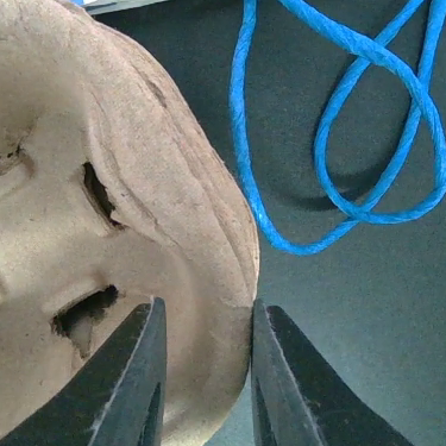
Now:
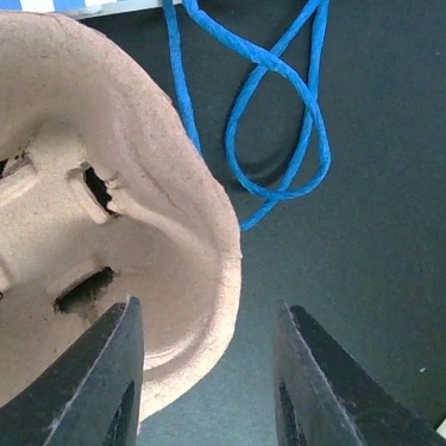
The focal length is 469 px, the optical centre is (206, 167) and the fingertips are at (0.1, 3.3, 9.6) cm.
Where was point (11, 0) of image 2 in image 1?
out of view
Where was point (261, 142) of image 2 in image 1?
[359, 149]
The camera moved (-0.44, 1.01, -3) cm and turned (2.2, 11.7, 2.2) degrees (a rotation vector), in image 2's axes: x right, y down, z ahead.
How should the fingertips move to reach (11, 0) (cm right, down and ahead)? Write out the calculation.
Match in image 1: out of view, so can't triangulate
Estimated depth ≈ 17.3 cm
Right of the camera = (x - centre x) · depth / focal length = (11 - 206) · 17.3 / 469 = -7.2 cm
Down from the camera = (y - centre y) · depth / focal length = (0 - 167) · 17.3 / 469 = -6.2 cm
From the fingertips = (right, down, depth) - fingertips = (-7.2, -6.2, 17.3) - (0.1, 3.3, 9.6) = (-7.3, -9.5, 7.7) cm
Between the fingers? no
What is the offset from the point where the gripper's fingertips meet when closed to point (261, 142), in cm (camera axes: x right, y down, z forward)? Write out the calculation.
Match in image 1: (359, 149)
Lens distortion: small
Without the rotation = (359, 149) rotated by (-2.2, -11.7, -2.2) degrees = (258, 164)
Shift in y = 164 - 142 = 22 px
Pixels from centre = 164 - 167 = -3 px
Depth = (focal length · move down - pixels from centre · move ahead) / shift = (469 · 1.01 - (-3) · (-3)) / 22 = (473.69 - 9) / 22 = 464.69 / 22 = 21.1 cm
Right of the camera = (x - centre x) · depth / focal length = (261 - 206) · 21.1 / 469 = 2.5 cm
Down from the camera = (y - centre y) · depth / focal length = (142 - 167) · 21.1 / 469 = -1.1 cm
From the fingertips = (right, down, depth) - fingertips = (2.5, -1.1, 21.1) - (0.1, 3.3, 9.6) = (2.4, -4.4, 11.5) cm
Between the fingers? no
